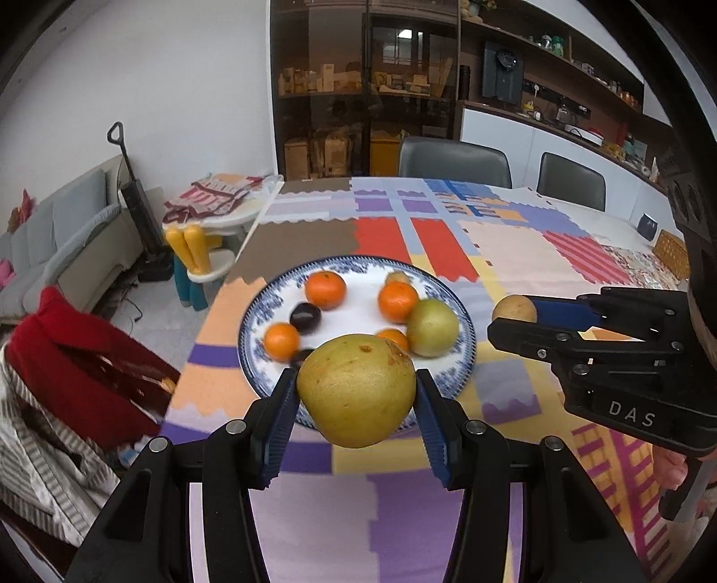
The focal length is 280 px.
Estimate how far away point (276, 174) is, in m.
1.176
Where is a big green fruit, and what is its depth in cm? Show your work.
Location: (431, 326)
Edges: (416, 353), (446, 305)
Size in pixels = √((446 − 416)² + (353 − 305)²) = 57 px
Physical size ≈ 4.6 cm
Depth = focal length × physical size / size in pixels = 280 × 4.6 / 57 = 22.6 cm
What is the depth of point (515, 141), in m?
0.973
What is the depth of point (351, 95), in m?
1.024
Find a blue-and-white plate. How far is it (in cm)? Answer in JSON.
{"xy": [364, 274], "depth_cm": 31.7}
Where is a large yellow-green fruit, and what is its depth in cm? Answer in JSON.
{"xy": [357, 383], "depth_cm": 9.1}
